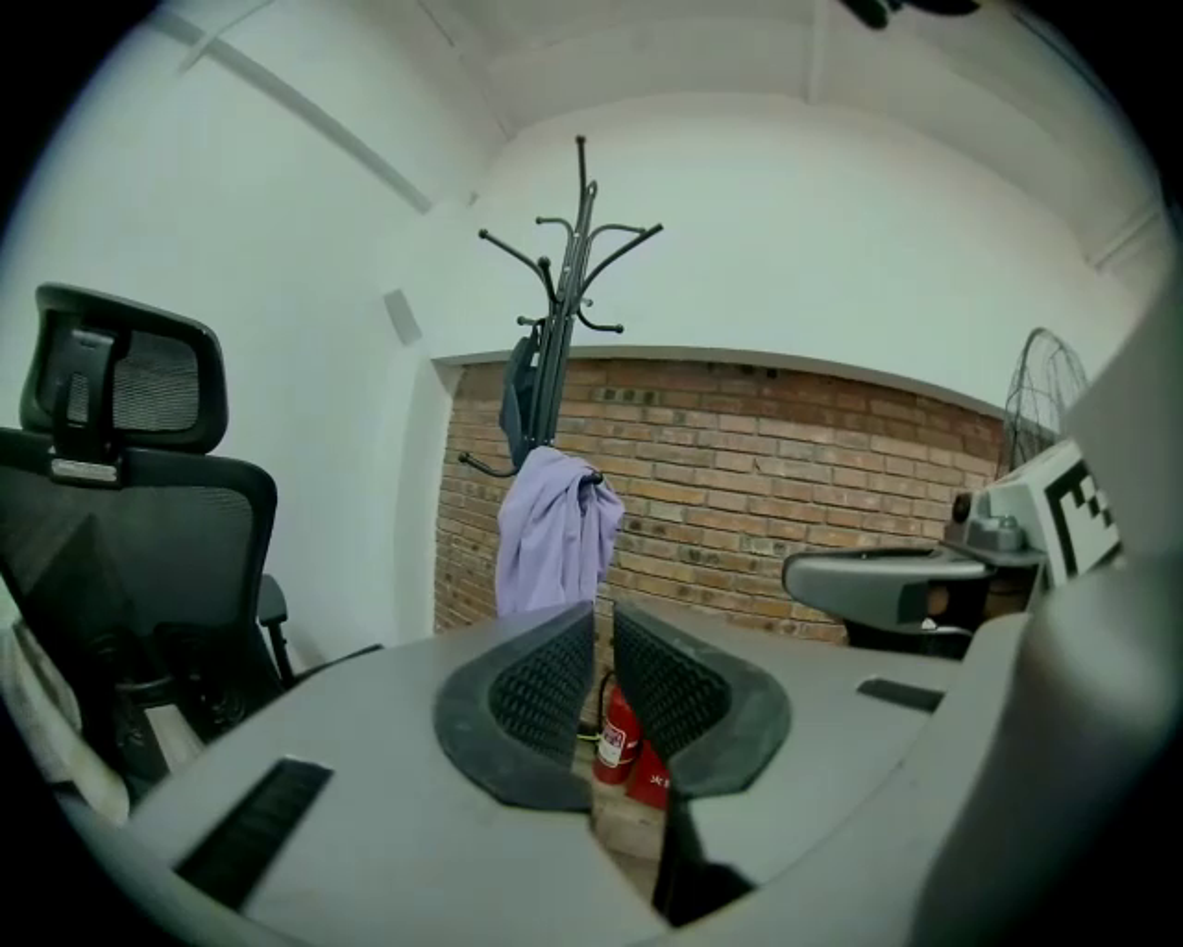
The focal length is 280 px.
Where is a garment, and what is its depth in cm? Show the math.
Location: (561, 524)
Opposite edges: (500, 524), (610, 554)
Size in the image = sqrt((610 - 500)^2 + (554 - 524)^2) = 114 px
Physical size ≈ 18.7 cm
Distance = focal length * physical size / size in the image = 280 * 18.7 / 114 = 45.9 cm
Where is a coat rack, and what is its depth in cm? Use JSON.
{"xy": [531, 400], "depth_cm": 50.2}
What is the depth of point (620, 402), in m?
0.877
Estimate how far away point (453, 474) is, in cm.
110.5
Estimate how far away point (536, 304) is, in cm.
84.0
